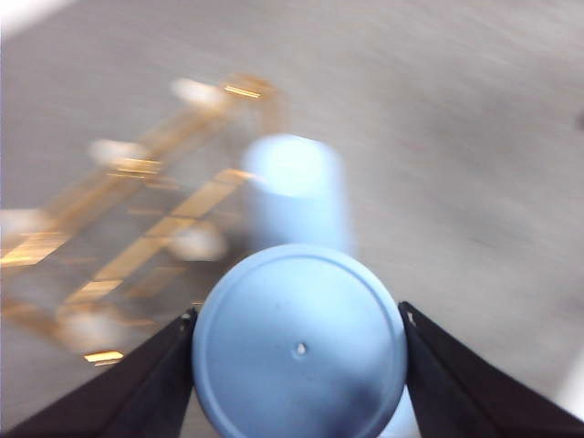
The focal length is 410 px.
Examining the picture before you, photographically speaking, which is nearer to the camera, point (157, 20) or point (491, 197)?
point (491, 197)

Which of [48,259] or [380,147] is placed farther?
[380,147]

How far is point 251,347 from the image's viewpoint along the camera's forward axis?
0.341 feet

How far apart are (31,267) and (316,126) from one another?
1.139 ft

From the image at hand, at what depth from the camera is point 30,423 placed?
7.0 cm

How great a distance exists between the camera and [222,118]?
519 mm

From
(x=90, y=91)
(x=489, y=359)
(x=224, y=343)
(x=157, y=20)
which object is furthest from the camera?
(x=157, y=20)

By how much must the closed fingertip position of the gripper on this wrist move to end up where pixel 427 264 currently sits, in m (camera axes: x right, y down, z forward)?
(0.128, 0.015, 0.295)

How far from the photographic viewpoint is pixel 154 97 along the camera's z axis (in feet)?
1.77

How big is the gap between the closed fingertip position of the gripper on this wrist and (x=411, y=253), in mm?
322

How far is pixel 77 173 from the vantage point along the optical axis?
1.585 ft

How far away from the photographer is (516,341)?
37.8 cm

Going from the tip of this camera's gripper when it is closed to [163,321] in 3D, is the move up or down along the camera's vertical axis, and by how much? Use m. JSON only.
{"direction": "down", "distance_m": 0.067}

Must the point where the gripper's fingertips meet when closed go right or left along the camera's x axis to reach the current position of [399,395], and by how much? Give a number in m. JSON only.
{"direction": "right", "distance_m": 0.024}

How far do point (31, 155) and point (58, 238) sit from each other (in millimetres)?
129

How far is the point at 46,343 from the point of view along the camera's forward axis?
0.39 metres

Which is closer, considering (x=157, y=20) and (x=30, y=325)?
(x=30, y=325)

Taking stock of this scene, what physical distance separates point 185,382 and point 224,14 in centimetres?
61.8

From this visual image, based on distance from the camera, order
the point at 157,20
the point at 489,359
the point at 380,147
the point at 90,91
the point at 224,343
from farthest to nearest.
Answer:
the point at 157,20, the point at 90,91, the point at 380,147, the point at 489,359, the point at 224,343

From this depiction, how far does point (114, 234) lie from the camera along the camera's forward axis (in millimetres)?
442

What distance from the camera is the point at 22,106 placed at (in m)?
0.54

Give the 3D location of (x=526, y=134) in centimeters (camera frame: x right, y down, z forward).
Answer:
(27.0, -10.1, 49.6)

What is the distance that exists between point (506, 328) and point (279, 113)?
0.35m

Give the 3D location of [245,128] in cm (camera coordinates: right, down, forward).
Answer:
(-6.5, -11.3, 51.1)

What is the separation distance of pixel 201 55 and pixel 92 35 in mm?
169

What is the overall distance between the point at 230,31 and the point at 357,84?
0.20 meters

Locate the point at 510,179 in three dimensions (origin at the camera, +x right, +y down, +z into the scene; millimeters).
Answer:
(236, -45, 465)
